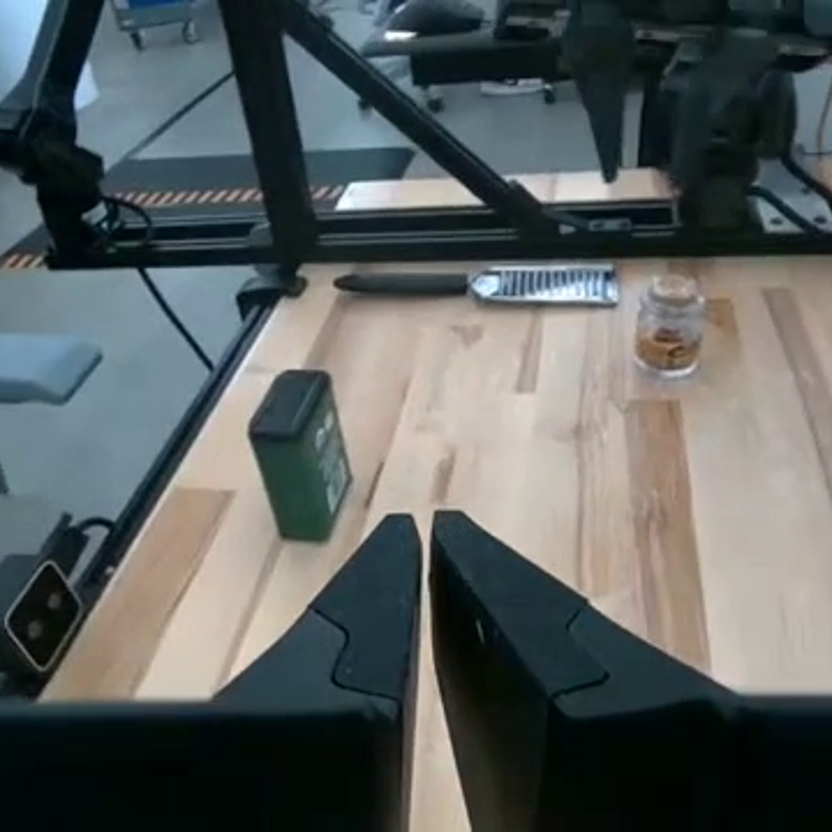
To make the centring error on the metal grater at column 562, row 285 worse, should the camera be rotated left or right?
left
If the robot kept only the left half of the image, would the jar at column 676, row 310 still be visible?
no
To centre the jar at column 676, row 310 in the next shot, should the wrist yaw left or right?
right
